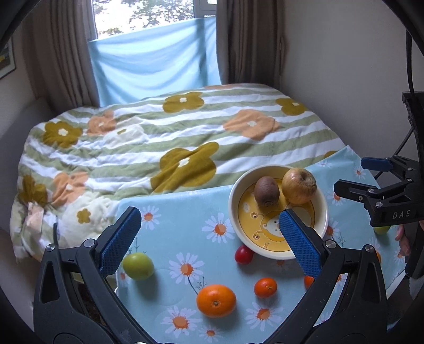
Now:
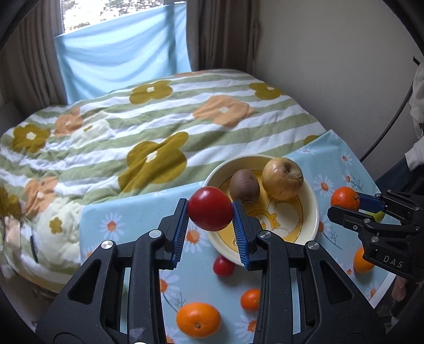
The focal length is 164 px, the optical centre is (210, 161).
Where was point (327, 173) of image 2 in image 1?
hidden
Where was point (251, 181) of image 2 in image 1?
[273, 186]
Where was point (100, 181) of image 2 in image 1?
[132, 180]
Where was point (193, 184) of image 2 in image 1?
[223, 187]
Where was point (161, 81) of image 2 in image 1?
[193, 93]
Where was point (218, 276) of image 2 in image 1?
[238, 264]
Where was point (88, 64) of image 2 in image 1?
[121, 70]
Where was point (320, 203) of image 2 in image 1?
[331, 210]
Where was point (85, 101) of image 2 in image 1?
[119, 105]
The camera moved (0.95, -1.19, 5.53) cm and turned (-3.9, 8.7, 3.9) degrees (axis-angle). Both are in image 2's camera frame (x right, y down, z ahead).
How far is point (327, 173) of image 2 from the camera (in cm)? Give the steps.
In image 1: hidden, so can't triangulate
Depth ≈ 31.5 cm
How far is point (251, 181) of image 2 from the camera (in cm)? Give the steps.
In image 1: (273, 186)
Lens distortion: small
With the camera's turn undone = (273, 186) rotated by (3.9, -8.7, -3.9) degrees = (247, 171)
Parallax in y = 171 − 181 = -10 px
Pixels from centre = 171 − 161 = 10 px
Depth = (focal length × move down − pixels from centre × move ahead) / parallax = (164 × (-1.19) − 10 × 5.53) / (-10) = (-195.16 − 55.3) / (-10) = -250.46 / (-10) = 25.0 cm
